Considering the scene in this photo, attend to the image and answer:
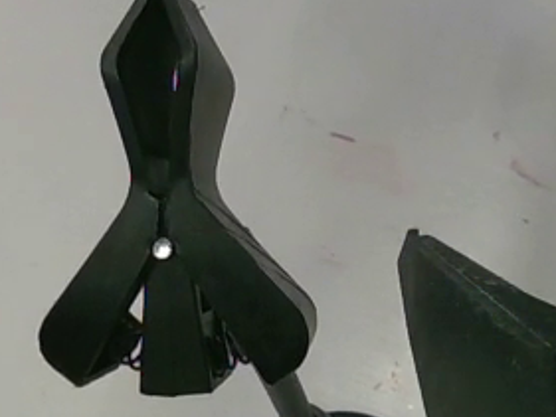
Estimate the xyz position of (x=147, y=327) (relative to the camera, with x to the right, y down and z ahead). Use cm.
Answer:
(-2.5, 2.2, 14.4)

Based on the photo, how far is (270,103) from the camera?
57.4cm

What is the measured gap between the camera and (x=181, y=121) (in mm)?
145

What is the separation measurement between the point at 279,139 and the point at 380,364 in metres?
0.18

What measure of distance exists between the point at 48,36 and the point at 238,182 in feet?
0.84

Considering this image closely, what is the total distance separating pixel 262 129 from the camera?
0.56m

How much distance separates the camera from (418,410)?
1.419 feet

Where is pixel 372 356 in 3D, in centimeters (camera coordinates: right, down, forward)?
(5.3, 8.4, 45.3)

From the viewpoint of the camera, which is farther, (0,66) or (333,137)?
(0,66)

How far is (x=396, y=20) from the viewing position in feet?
1.97

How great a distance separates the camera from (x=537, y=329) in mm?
100

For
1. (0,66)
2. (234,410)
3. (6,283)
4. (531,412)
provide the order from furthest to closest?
(0,66), (6,283), (234,410), (531,412)

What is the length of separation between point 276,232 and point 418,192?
0.312 feet

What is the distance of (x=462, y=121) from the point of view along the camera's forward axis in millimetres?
534

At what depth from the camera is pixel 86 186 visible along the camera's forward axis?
56.0 centimetres

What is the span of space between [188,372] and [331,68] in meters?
0.46

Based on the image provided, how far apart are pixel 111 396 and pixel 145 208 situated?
0.35 meters

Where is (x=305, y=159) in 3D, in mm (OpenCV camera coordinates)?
(18, -35, 540)

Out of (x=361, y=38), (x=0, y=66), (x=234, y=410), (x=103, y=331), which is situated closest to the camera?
(x=103, y=331)

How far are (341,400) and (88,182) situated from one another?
24.6cm

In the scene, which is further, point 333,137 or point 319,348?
point 333,137

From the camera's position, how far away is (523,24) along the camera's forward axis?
0.57 meters
